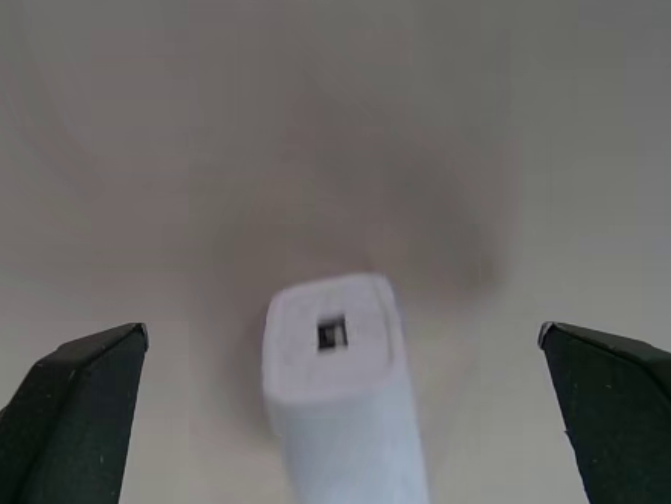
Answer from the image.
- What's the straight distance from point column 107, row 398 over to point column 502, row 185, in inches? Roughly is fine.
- 3 inches
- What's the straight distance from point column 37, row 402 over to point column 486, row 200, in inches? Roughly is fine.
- 3 inches
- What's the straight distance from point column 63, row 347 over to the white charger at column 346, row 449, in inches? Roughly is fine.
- 2 inches
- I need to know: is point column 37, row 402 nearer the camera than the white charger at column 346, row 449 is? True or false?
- true
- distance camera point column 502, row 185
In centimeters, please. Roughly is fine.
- 11 centimeters
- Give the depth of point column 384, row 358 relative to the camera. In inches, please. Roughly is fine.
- 4 inches
